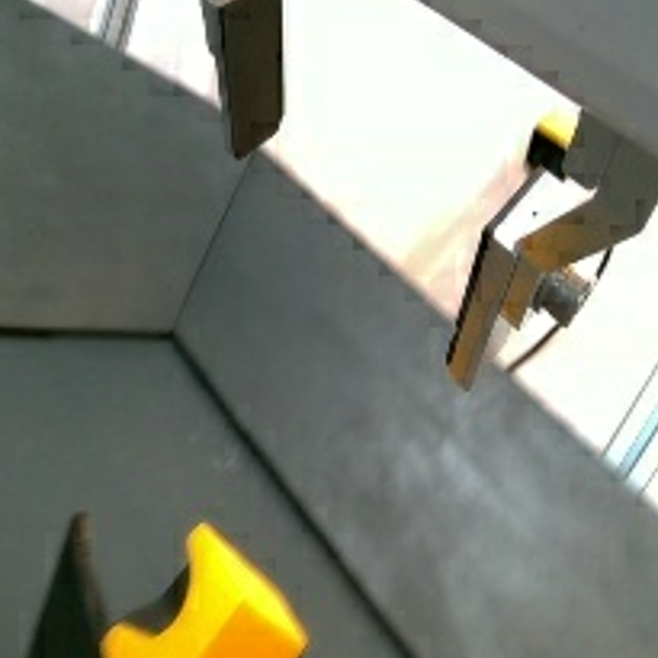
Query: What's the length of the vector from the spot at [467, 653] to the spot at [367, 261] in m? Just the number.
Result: 0.292
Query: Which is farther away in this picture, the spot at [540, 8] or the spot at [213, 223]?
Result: spot at [213, 223]
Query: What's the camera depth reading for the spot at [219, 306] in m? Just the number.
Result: 0.510
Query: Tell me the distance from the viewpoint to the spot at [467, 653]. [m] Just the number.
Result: 0.356
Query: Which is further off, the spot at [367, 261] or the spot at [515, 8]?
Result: spot at [367, 261]
